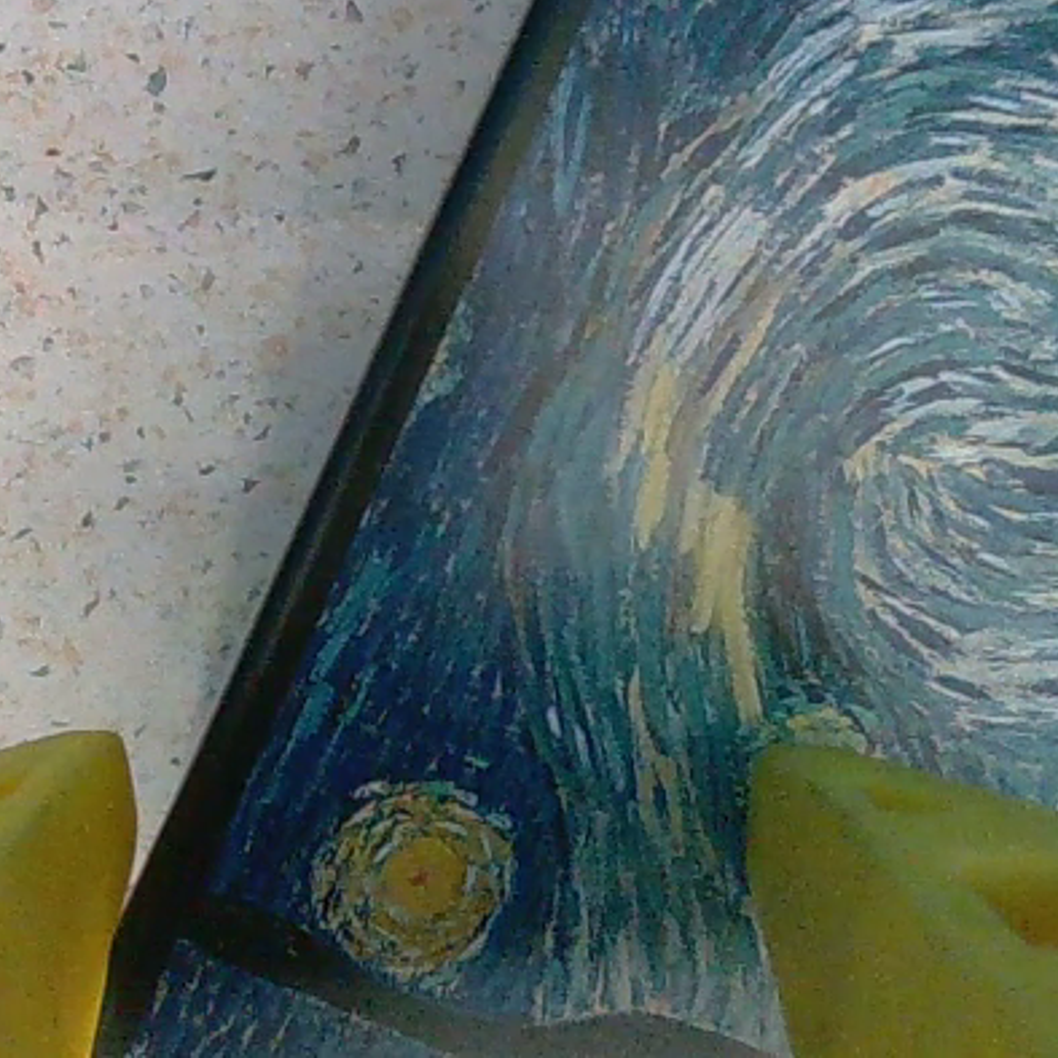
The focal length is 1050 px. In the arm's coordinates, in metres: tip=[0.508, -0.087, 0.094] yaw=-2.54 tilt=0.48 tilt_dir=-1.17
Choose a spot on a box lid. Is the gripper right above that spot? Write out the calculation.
Box lid: pixel (855, 310)
Where the gripper would land: (438, 796)
Gap right in the image ≈ 0.037 m
Gap up in the image ≈ 0.043 m
Image right, in the arm's axes = (cos(yaw), sin(yaw)) = (cos(-2.54), sin(-2.54)) = (-0.824, -0.566)
Image up, in the arm's axes = (-sin(yaw), cos(yaw)) = (0.566, -0.824)
Move = gap right * image right + gap up * image up = 0.037 * (-0.824, -0.566) + 0.043 * (0.566, -0.824) = (-0.006, -0.056) m
Target = tip + move = (0.508, -0.087) + (-0.006, -0.056) = (0.502, -0.143) m
Distance to move = sqrt((-0.006)^2 + (-0.056)^2) = 0.056 m
Lined up (within 0.02 m)? 0.056 >= 0.02, so no
